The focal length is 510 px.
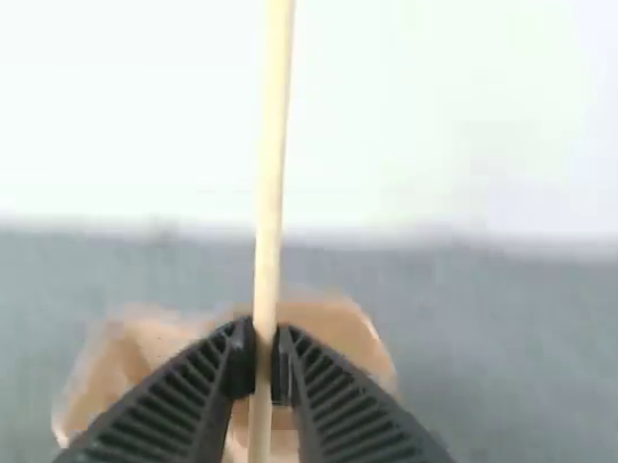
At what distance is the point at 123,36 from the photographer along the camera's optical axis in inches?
16.67

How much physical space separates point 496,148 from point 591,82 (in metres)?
0.092

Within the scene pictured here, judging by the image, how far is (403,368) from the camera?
1.388 ft

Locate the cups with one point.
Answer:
(328, 321)

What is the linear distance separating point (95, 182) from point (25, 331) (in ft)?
0.532

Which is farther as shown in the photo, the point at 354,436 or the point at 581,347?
the point at 581,347

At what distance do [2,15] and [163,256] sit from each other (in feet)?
0.828

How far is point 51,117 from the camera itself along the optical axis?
481 mm

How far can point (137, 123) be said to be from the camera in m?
0.480

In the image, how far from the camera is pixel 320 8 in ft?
1.330

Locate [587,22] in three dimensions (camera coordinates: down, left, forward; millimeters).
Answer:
(-164, -218, 406)

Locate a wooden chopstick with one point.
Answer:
(274, 127)

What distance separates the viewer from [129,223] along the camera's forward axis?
0.570 meters

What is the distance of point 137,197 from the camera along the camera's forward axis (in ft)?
1.781

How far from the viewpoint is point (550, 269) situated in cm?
50.2

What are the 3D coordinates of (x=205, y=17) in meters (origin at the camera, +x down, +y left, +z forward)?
(-0.171, 0.083, 0.410)

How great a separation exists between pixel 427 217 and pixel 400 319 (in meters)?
0.137

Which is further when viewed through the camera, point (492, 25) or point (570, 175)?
point (570, 175)

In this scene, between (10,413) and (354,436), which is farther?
(10,413)
